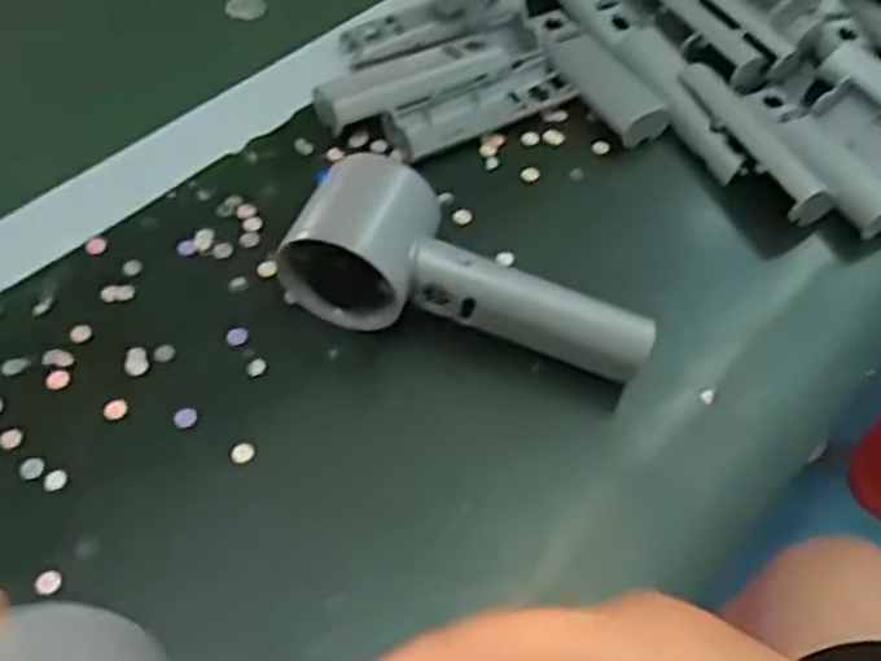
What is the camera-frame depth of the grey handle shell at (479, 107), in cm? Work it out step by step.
Edge pixels: (391, 143), (560, 74)
True span parallel to the image plane ≈ 9.5 cm
Span in pixels = √((560 − 391)² + (143 − 74)²) = 183 px
Focal length ≈ 850 px
Distance from the camera = focal length × true span ÷ span in pixels = 850 × 9.5 ÷ 183 = 44.1 cm
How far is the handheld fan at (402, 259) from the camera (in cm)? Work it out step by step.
Edge pixels: (317, 184), (627, 381)
True span parallel to the image plane ≈ 15.6 cm
Span in pixels = √((627 − 317)² + (381 − 184)²) = 367 px
Distance from the camera = focal length × true span ÷ span in pixels = 850 × 15.6 ÷ 367 = 36.1 cm
